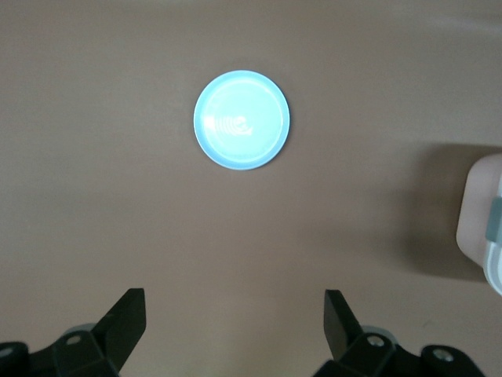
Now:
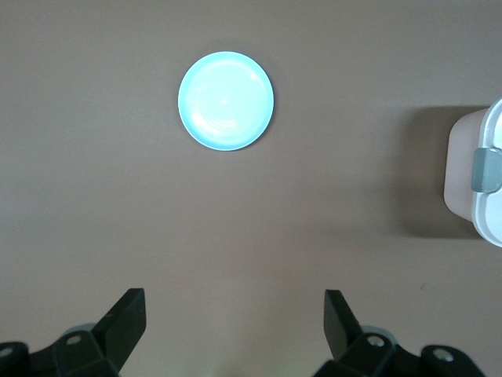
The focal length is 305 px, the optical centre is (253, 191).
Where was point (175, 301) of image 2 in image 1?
[174, 312]
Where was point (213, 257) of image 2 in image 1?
[215, 273]
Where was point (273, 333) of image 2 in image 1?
[268, 354]
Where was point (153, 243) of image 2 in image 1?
[157, 253]
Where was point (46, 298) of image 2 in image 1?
[49, 296]
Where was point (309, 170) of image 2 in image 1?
[319, 196]
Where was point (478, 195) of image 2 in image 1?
[492, 245]
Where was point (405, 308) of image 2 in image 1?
[406, 344]
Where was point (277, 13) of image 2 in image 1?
[301, 36]
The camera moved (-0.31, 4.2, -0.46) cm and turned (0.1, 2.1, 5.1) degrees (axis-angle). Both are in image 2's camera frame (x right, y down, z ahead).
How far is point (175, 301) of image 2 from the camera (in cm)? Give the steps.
Match in image 1: (174, 312)
Lens distortion: small
With the camera's turn undone = (174, 312) rotated by (-0.1, -2.1, -5.1) degrees = (173, 321)
Parallax in y = 321 - 301 = 20 px
Pixels from centre = 321 - 191 = 130 px
Depth = (focal length · move down - pixels from centre · move ahead) / parallax = (305 · 4.2 - 130 · (-0.46)) / 20 = (1281 - (-59.8)) / 20 = 1340.8 / 20 = 67.0 cm
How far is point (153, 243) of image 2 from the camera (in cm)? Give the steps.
Match in image 1: (157, 253)
Lens distortion: small
With the camera's turn undone = (157, 253) rotated by (-0.1, -2.1, -5.1) degrees = (151, 263)
Parallax in y = 263 - 243 = 20 px
Pixels from centre = 263 - 191 = 72 px
Depth = (focal length · move down - pixels from centre · move ahead) / parallax = (305 · 4.2 - 72 · (-0.46)) / 20 = (1281 - (-33.12)) / 20 = 1314.12 / 20 = 65.7 cm
